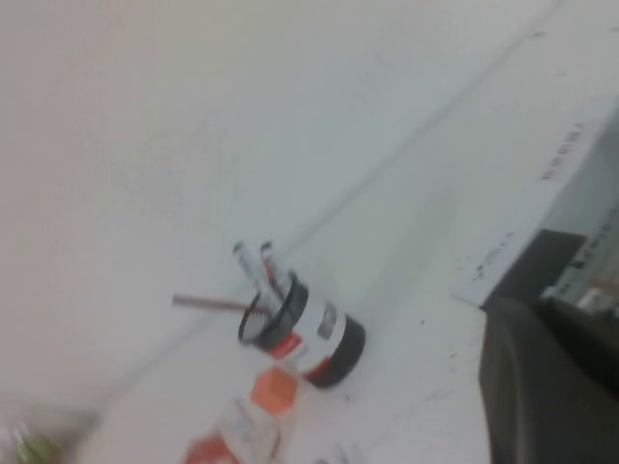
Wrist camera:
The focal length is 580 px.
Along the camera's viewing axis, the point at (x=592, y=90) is 22 inches out.
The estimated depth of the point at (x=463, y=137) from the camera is 29 inches.
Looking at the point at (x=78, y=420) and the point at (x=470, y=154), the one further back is the point at (x=78, y=420).
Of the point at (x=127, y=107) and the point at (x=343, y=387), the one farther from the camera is the point at (x=127, y=107).
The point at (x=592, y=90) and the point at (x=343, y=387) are 15 inches apart.
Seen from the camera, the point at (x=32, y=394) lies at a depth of 45 inches.
